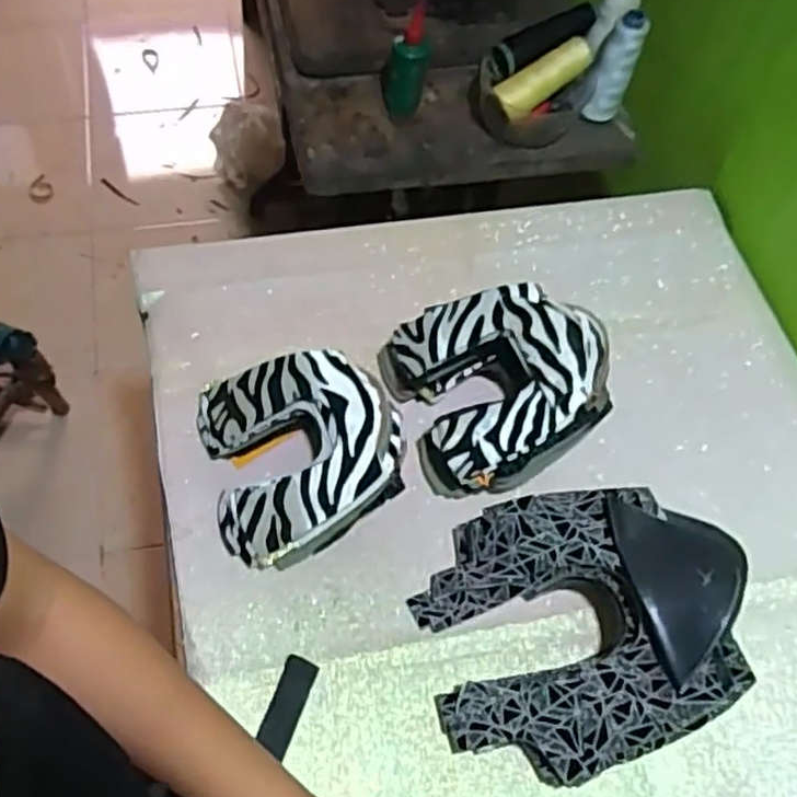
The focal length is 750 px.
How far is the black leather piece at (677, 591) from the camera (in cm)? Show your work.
Endpoints: (609, 495), (683, 685)
Physical size ≈ 14.0 cm
Size in the image = sqrt((683 - 609)^2 + (685 - 495)^2) = 204 px
Distance from the camera = focal length * physical size / size in the image = 750 * 14.0 / 204 = 51.5 cm
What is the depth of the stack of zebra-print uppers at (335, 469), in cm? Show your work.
Endpoints: (216, 515), (404, 438)
Physical size ≈ 16.9 cm
Size in the image = sqrt((404 - 216)^2 + (515 - 438)^2) = 203 px
Distance from the camera = focal length * physical size / size in the image = 750 * 16.9 / 203 = 62.4 cm
